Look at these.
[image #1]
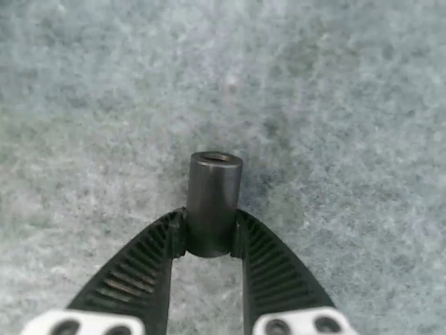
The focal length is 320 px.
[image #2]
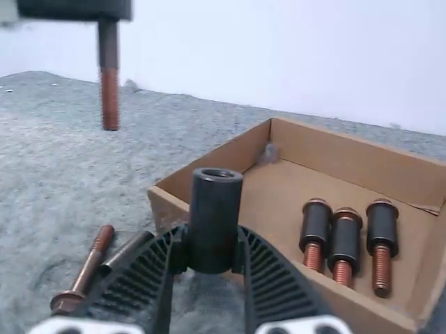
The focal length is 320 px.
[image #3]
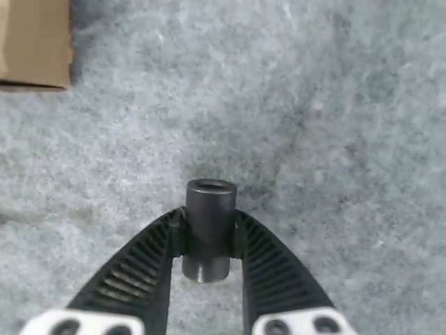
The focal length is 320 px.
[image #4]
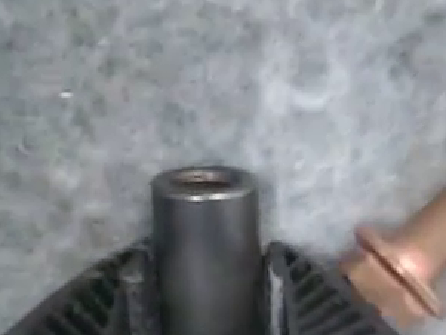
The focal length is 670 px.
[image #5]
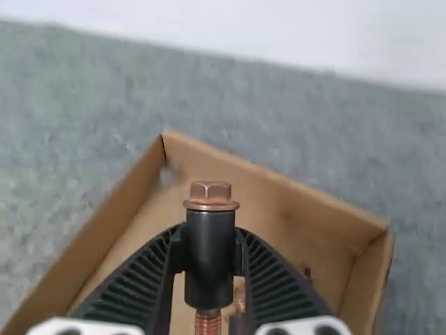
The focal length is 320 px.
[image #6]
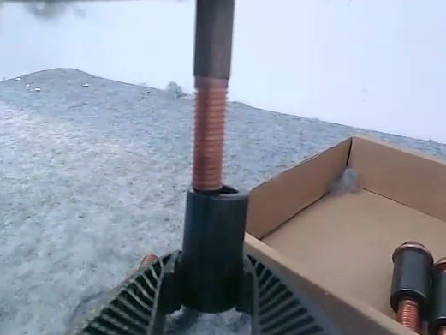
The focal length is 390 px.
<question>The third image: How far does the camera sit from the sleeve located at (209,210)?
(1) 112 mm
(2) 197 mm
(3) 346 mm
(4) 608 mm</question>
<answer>1</answer>
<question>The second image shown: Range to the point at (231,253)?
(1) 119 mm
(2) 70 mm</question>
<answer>1</answer>
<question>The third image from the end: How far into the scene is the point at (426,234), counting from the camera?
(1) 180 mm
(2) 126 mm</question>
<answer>2</answer>
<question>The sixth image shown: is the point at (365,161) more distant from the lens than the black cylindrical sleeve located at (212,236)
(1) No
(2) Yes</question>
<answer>2</answer>
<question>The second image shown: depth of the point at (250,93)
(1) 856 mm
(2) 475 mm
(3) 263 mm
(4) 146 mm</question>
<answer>2</answer>
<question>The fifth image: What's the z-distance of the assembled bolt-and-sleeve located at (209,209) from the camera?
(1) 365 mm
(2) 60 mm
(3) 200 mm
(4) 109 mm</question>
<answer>4</answer>
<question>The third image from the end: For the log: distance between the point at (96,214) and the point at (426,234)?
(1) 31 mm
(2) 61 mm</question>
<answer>2</answer>
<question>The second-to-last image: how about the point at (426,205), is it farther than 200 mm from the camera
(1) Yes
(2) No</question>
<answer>1</answer>
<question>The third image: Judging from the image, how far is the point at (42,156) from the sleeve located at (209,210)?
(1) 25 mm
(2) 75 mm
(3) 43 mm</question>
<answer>2</answer>
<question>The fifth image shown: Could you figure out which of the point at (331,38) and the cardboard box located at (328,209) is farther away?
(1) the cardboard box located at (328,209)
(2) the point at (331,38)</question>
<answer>2</answer>
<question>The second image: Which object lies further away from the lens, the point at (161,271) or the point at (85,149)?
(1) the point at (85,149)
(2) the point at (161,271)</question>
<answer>1</answer>
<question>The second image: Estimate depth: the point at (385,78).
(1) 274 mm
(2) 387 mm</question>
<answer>2</answer>
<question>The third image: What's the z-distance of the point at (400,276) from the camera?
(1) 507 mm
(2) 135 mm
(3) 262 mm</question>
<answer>2</answer>
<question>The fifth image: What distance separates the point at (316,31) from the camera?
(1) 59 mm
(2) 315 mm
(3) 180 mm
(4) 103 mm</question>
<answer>2</answer>
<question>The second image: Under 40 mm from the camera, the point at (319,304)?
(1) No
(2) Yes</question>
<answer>1</answer>
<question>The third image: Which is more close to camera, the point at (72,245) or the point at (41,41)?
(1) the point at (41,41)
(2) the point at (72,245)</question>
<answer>1</answer>
